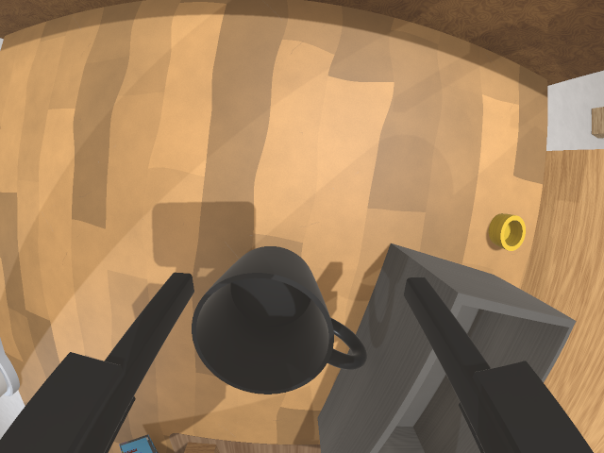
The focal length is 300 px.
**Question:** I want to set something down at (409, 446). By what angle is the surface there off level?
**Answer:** about 90°

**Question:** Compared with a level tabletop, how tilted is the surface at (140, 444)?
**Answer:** about 90°

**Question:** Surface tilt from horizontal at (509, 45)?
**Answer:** about 90°

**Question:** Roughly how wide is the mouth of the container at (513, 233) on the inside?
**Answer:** about 2 centimeters

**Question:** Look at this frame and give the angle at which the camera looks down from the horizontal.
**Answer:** about 80°

